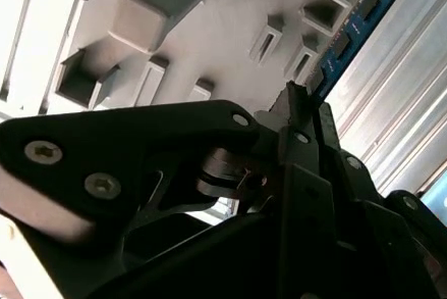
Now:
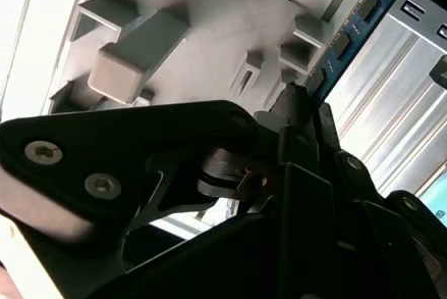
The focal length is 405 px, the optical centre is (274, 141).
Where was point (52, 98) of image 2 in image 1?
[63, 63]
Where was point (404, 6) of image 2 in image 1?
out of view
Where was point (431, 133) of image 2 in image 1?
out of view
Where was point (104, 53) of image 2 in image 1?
out of view
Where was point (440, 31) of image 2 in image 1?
out of view
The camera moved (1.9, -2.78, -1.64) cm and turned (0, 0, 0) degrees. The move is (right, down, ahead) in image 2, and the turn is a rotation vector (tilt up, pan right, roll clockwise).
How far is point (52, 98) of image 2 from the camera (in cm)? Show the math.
Same point in image 1: (63, 63)
Lens distortion: small
With the camera's turn undone = (63, 63) rotated by (0, 0, 0) degrees = (63, 63)
Disparity in y = 63 - 98 = -35 px
Pixels from centre = 63 - 141 = -78 px
Depth = (focal length * move down - pixels from centre * move ahead) / disparity = (405 * (-2.78) - (-78) * (-1.64)) / (-35) = (-1125.9 - 127.92) / (-35) = -1253.82 / (-35) = 35.8 cm
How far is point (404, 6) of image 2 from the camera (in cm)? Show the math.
Same point in image 1: out of view, so can't triangulate
Depth: about 19.0 cm
